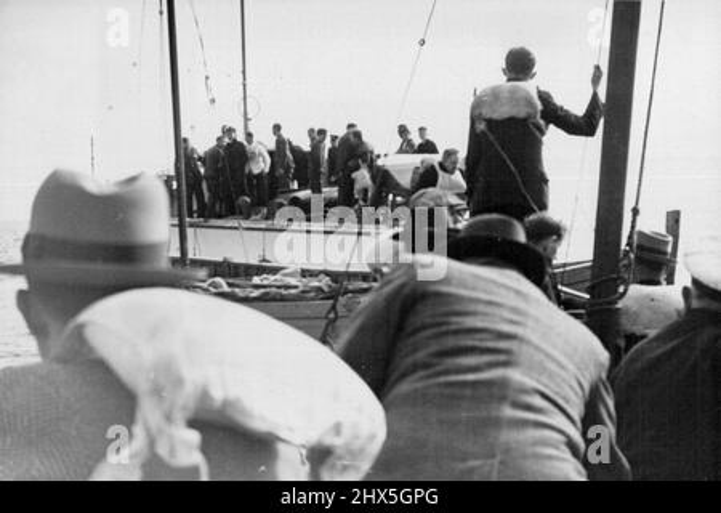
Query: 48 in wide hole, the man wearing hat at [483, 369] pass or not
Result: Yes
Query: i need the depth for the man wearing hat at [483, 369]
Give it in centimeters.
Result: I'd estimate 300.4 cm.
